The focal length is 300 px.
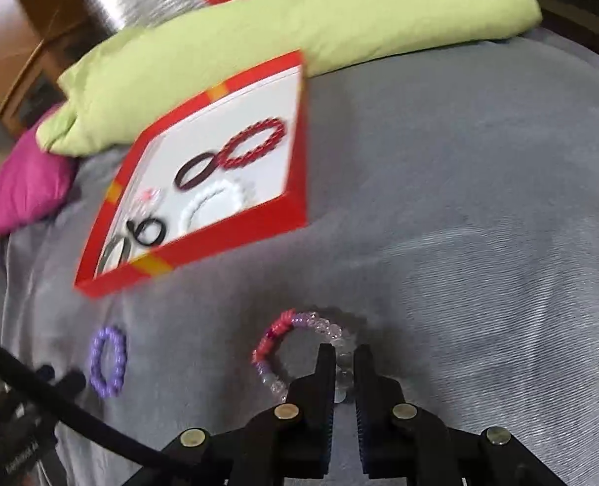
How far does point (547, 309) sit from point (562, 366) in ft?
0.096

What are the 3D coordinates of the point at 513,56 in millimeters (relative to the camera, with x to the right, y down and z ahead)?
(237, -231, 240)

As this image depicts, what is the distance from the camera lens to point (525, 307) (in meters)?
0.110

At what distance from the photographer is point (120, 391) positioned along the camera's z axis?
0.597ft

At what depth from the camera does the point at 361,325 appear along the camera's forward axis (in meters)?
0.140

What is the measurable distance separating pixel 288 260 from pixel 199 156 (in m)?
0.176

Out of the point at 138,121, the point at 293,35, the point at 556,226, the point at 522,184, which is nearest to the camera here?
the point at 556,226

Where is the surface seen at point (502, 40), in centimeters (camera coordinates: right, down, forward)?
(25.2, -28.3, 26.8)

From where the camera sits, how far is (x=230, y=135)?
29.7 centimetres

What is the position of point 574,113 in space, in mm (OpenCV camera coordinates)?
(231, -125, 165)

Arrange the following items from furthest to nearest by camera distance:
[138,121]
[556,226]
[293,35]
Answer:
[138,121] > [293,35] > [556,226]

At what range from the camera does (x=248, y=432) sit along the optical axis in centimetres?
6.9

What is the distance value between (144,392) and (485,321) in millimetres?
213

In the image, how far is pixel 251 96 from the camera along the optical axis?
1.116 feet

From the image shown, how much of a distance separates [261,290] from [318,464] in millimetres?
122

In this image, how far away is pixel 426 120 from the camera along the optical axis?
0.216 m

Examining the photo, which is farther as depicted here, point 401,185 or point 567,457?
point 401,185

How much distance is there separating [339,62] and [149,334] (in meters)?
0.347

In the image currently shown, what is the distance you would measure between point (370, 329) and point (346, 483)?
0.075 m

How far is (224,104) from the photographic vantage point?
1.193ft

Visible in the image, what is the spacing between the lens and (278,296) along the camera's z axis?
0.558 ft

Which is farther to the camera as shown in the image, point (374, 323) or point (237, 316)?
point (237, 316)

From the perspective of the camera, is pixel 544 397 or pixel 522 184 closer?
pixel 544 397
